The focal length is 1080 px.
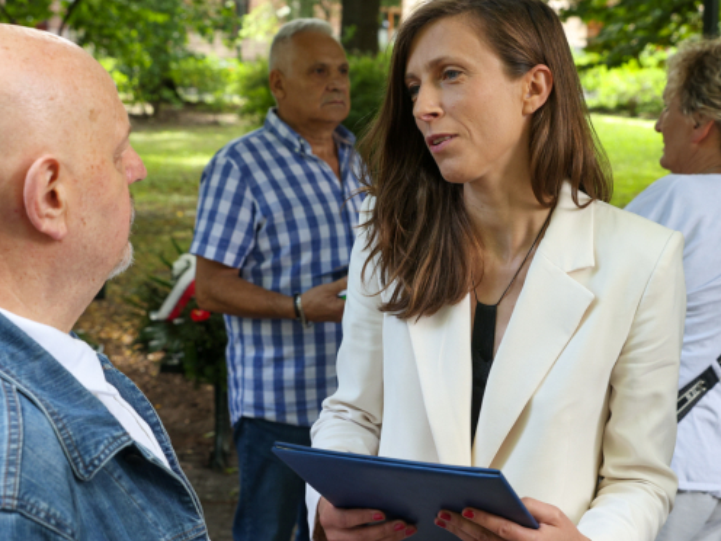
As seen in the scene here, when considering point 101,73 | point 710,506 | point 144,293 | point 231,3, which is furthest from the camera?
point 231,3

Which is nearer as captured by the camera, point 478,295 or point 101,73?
point 101,73

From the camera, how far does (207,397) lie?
7.49 metres

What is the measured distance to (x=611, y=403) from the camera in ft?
6.79

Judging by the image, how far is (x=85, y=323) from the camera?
9352 mm

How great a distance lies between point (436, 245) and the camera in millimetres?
2229

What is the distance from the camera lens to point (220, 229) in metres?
3.53

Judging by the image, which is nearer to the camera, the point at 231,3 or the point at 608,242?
the point at 608,242

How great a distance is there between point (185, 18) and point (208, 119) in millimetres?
10700

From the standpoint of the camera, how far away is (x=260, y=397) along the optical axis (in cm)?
351

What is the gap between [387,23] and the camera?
1143 inches

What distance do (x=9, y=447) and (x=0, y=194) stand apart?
0.32 m

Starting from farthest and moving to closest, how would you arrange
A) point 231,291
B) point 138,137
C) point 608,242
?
point 138,137 → point 231,291 → point 608,242

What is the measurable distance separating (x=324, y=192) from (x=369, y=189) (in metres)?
1.16

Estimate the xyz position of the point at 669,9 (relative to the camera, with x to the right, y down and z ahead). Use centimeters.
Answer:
(248, -210, 843)

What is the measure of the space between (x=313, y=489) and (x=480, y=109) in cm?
84

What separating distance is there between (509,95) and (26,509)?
132 centimetres

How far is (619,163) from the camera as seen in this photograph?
18.6 m

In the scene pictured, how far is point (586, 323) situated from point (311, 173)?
176 centimetres

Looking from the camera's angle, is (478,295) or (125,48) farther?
(125,48)

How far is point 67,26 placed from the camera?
10511 mm

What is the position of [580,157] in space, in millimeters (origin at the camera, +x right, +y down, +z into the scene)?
(469, -240, 2259)

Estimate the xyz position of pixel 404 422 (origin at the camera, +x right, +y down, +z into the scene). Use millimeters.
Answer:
(89, 299, 2130)
